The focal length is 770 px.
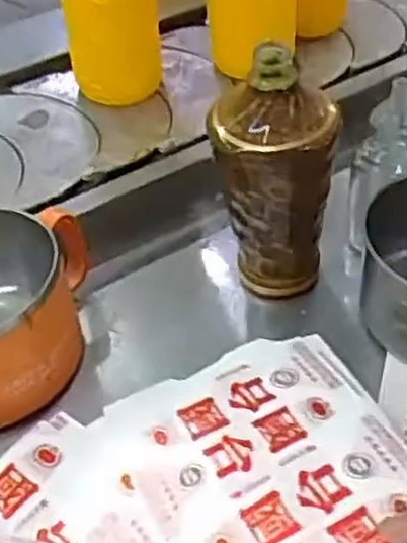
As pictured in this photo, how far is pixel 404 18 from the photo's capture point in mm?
889

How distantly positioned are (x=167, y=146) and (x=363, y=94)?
206 mm

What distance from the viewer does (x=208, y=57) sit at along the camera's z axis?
32.54 inches

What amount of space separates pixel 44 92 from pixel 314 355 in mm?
414

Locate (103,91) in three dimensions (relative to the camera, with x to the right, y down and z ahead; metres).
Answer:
(-0.097, -0.178, 0.764)

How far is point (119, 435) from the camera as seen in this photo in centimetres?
52.9

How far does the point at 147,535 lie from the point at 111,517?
0.090 feet

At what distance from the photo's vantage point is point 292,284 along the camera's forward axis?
605 mm

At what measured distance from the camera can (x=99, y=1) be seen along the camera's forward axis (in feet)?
2.255

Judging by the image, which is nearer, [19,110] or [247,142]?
[247,142]

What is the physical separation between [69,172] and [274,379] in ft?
0.958

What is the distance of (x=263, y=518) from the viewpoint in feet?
1.496

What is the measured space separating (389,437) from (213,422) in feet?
0.380

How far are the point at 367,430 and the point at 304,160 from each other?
0.180m

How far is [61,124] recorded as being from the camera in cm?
74.9

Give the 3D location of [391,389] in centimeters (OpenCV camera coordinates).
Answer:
(13.8, 8.6, 55.8)

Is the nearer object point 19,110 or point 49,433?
point 49,433

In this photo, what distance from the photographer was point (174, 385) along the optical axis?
1.814ft

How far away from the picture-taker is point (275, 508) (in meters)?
0.459

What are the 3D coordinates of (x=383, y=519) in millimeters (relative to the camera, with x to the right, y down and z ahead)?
(103, 142, 441)
